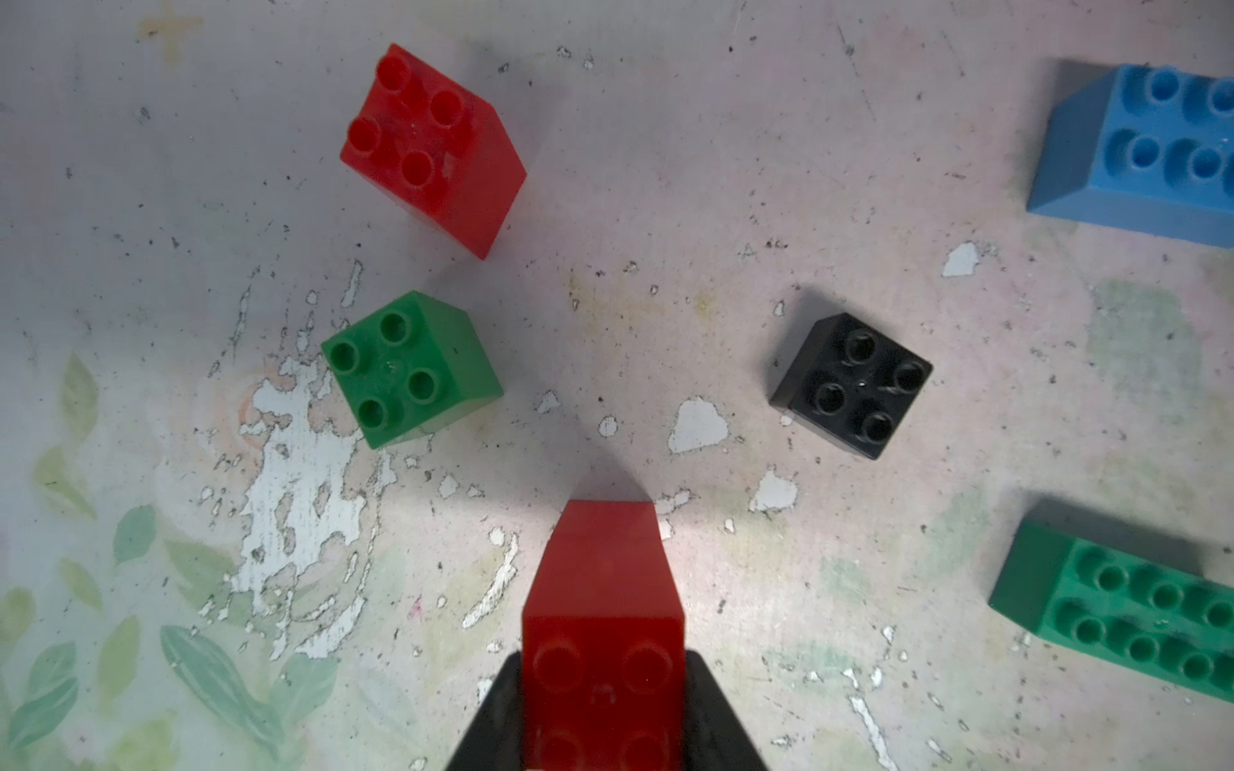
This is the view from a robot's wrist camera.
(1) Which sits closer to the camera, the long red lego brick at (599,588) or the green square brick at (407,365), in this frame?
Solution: the long red lego brick
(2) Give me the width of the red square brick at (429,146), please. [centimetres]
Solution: 3.2 centimetres
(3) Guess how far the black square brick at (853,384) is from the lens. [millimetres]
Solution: 129 millimetres
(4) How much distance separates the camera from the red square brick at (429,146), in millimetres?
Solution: 114 millimetres
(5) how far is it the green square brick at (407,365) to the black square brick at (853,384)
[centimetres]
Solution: 12.8 centimetres
